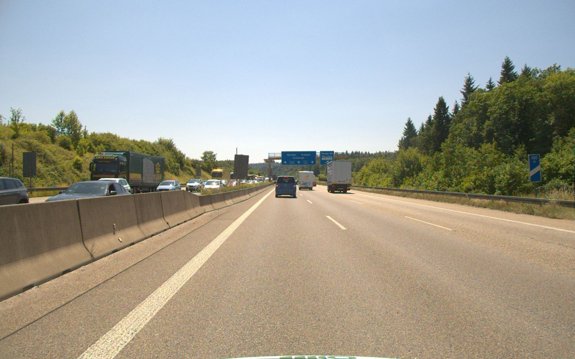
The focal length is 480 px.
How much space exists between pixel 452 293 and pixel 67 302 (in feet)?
16.9

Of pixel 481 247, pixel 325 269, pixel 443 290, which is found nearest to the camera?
pixel 443 290

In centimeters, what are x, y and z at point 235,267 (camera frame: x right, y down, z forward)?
(-101, 154, 862)

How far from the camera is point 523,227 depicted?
17.0 m

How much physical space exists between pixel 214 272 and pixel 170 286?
117 cm

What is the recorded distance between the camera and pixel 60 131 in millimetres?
74213

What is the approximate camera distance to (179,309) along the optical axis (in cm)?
579

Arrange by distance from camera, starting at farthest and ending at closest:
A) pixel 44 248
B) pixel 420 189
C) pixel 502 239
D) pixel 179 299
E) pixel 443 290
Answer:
pixel 420 189 > pixel 502 239 > pixel 44 248 > pixel 443 290 > pixel 179 299

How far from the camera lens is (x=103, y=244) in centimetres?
987

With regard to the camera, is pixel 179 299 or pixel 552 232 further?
pixel 552 232

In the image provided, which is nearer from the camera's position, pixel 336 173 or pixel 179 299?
pixel 179 299

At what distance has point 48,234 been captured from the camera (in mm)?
7752

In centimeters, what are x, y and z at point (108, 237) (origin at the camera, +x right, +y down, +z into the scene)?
(-392, 124, 1031)

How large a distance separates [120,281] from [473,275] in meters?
5.69

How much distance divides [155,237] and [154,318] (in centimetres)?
811

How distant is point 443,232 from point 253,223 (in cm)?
655

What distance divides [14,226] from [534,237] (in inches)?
514

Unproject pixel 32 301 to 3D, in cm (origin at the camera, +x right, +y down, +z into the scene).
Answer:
(-326, 150, 608)

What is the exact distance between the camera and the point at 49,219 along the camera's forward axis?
788 centimetres

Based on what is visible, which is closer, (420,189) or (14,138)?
(420,189)

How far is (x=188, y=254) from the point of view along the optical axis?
33.0 ft

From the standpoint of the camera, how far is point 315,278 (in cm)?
776

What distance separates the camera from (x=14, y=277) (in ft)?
21.6
